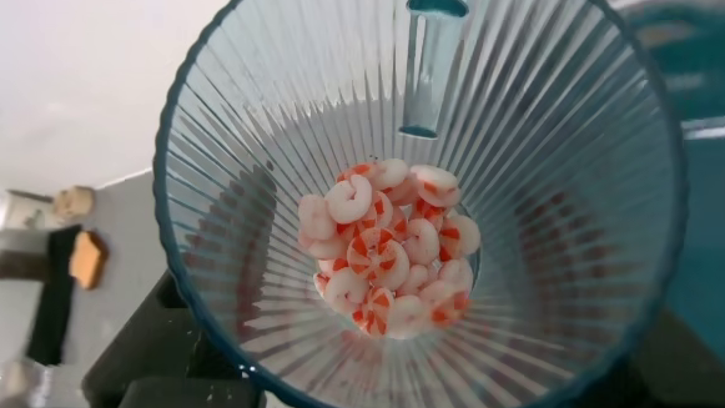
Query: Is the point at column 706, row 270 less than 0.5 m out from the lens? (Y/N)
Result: Y
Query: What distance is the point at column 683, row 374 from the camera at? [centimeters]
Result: 6.6 cm
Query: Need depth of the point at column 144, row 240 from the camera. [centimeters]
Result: 68.9 cm
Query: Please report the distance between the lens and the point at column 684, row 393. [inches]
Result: 2.5 in
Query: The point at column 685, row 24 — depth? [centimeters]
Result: 20.8 cm
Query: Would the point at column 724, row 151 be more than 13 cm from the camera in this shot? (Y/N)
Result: Y
